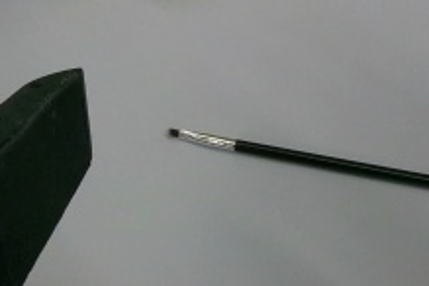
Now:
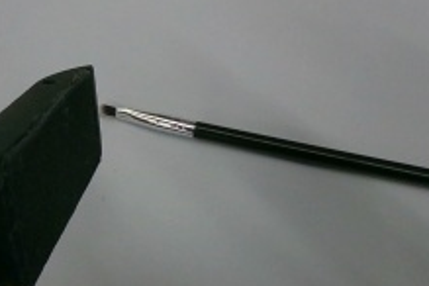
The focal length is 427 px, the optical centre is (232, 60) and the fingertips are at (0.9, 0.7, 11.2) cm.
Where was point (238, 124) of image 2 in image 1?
[269, 141]
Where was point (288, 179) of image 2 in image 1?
[309, 180]
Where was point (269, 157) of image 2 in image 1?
[297, 166]
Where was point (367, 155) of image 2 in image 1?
[381, 165]
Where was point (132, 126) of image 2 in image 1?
[188, 143]
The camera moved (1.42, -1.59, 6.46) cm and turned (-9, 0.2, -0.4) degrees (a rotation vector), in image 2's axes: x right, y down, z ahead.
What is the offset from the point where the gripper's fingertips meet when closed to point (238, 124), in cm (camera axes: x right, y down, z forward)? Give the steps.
Same point in image 1: (269, 141)
Lens distortion: small
With the camera's turn undone = (269, 141) rotated by (9, -0.2, 0.4) degrees = (267, 73)
Disparity in y = 73 - 124 = -51 px
Pixels from centre = 73 - 60 = 13 px
Depth = (focal length * move down - pixels from centre * move ahead) / disparity = (427 * (-1.59) - 13 * 6.46) / (-51) = (-678.93 - 83.98) / (-51) = -762.91 / (-51) = 15.0 cm
Right of the camera = (x - centre x) * depth / focal length = (238 - 232) * 15.0 / 427 = 0.2 cm
Down from the camera = (y - centre y) * depth / focal length = (124 - 60) * 15.0 / 427 = 2.2 cm
From the fingertips = (right, down, depth) - fingertips = (0.2, 2.2, 15.0) - (0.9, 0.7, 11.2) = (-0.7, 1.5, 3.8) cm
Between the fingers? no
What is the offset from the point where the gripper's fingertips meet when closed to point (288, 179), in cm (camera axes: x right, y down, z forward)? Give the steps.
Same point in image 1: (309, 180)
Lens distortion: small
With the camera's turn undone = (309, 180) rotated by (9, -0.2, 0.4) degrees = (305, 111)
Disparity in y = 111 - 179 = -68 px
Pixels from centre = 111 - 60 = 51 px
Depth = (focal length * move down - pixels from centre * move ahead) / disparity = (427 * (-1.59) - 51 * 6.46) / (-68) = (-678.93 - 329.46) / (-68) = -1008.39 / (-68) = 14.8 cm
Right of the camera = (x - centre x) * depth / focal length = (288 - 232) * 14.8 / 427 = 1.9 cm
Down from the camera = (y - centre y) * depth / focal length = (179 - 60) * 14.8 / 427 = 4.1 cm
From the fingertips = (right, down, depth) - fingertips = (1.9, 4.1, 14.8) - (0.9, 0.7, 11.2) = (1.0, 3.4, 3.6) cm
Between the fingers? no
